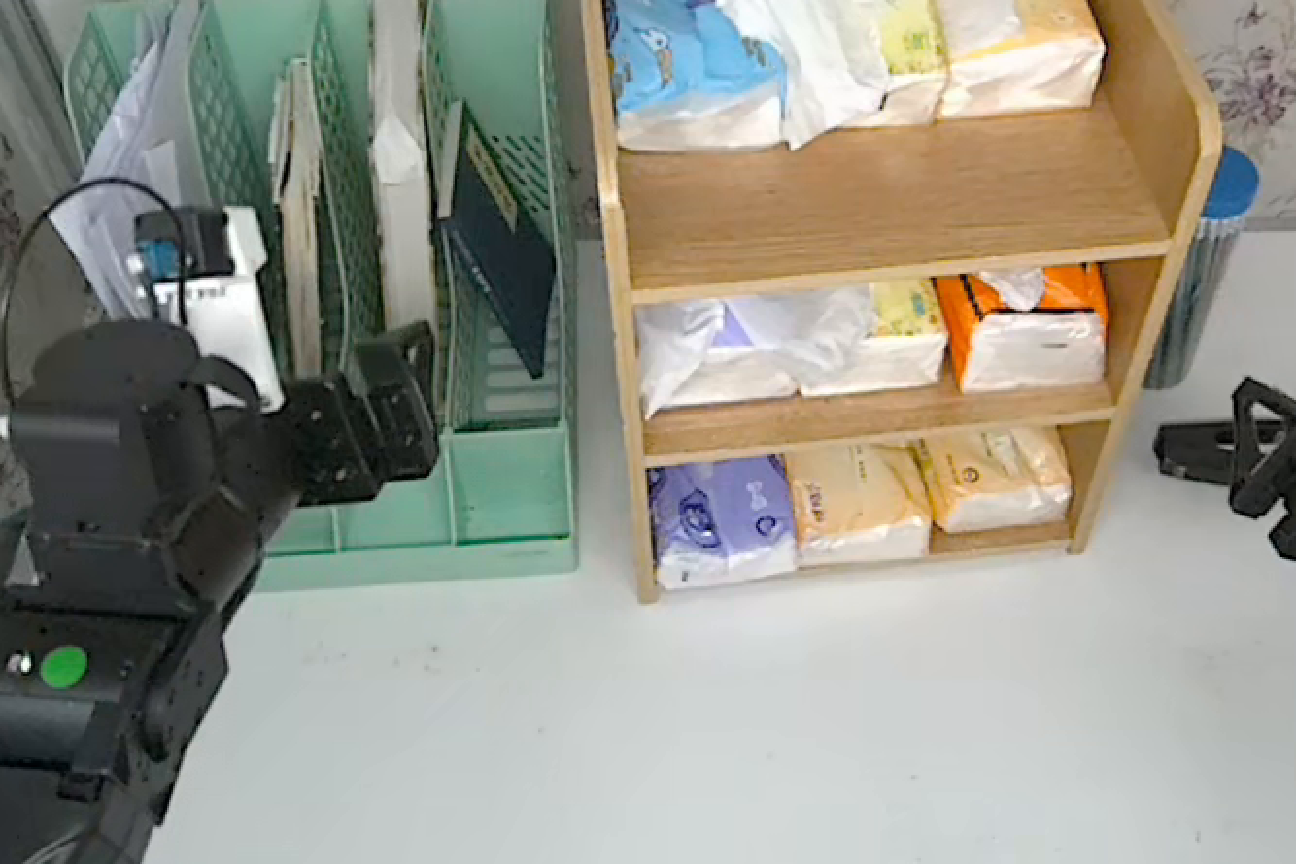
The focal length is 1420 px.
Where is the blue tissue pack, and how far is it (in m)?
(688, 78), 0.792 m
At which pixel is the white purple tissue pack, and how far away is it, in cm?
(694, 350), 84.7 cm
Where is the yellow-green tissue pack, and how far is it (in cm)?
(852, 12), 81.7 cm
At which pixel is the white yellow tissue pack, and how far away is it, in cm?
(873, 334), 86.5 cm
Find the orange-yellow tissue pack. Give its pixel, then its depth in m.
(1019, 28), 0.812 m
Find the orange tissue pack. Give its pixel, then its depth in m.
(1077, 286), 0.858 m
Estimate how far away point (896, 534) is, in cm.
97.2
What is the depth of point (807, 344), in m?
0.829
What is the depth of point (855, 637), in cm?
99.1
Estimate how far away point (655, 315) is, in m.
0.847
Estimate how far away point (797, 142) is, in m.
0.814
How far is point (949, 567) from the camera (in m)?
1.022
